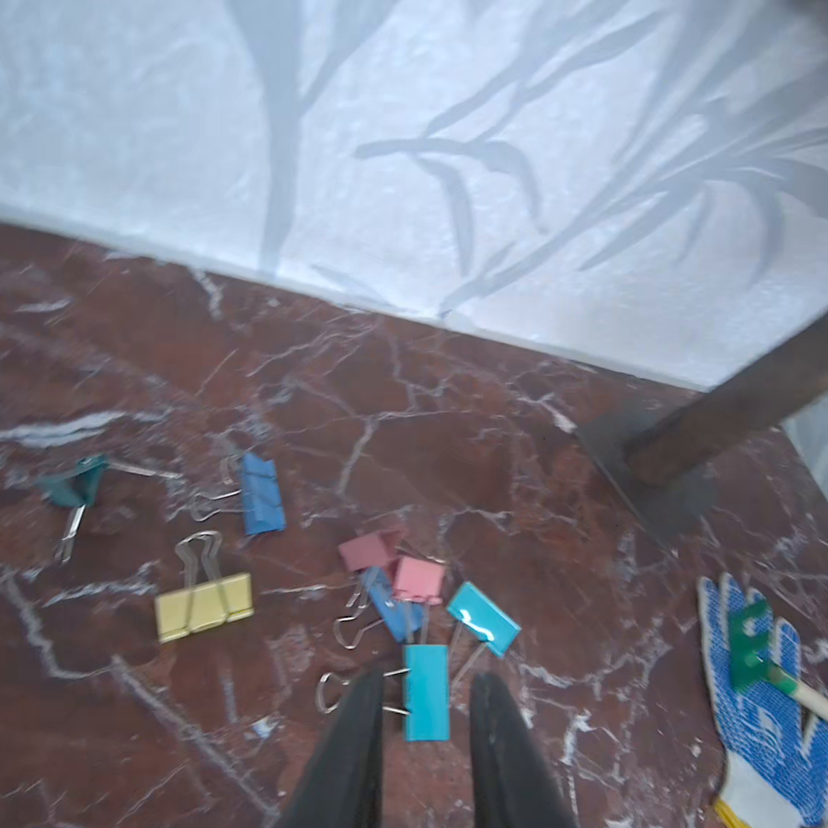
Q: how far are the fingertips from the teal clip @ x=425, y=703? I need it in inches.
9.2 inches, roughly.
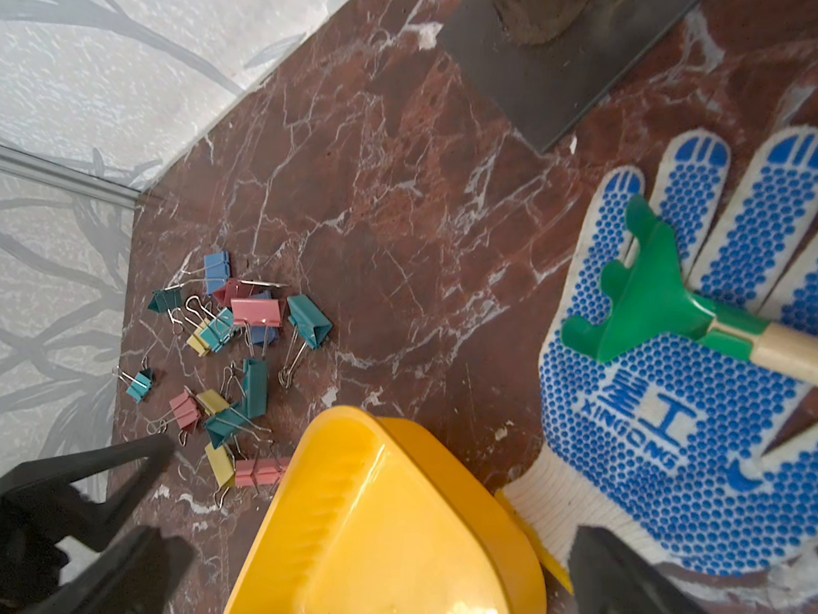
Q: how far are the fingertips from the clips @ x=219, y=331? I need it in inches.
16.9 inches, roughly.
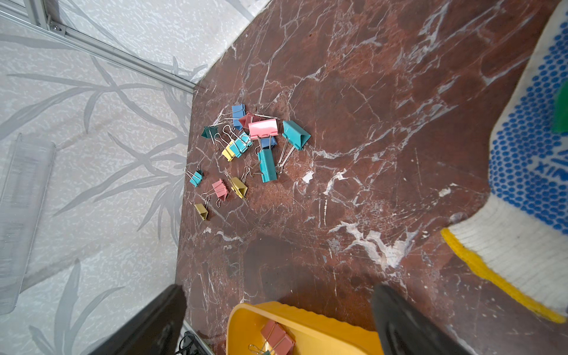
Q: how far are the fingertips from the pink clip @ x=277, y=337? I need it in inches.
9.6 inches, roughly.
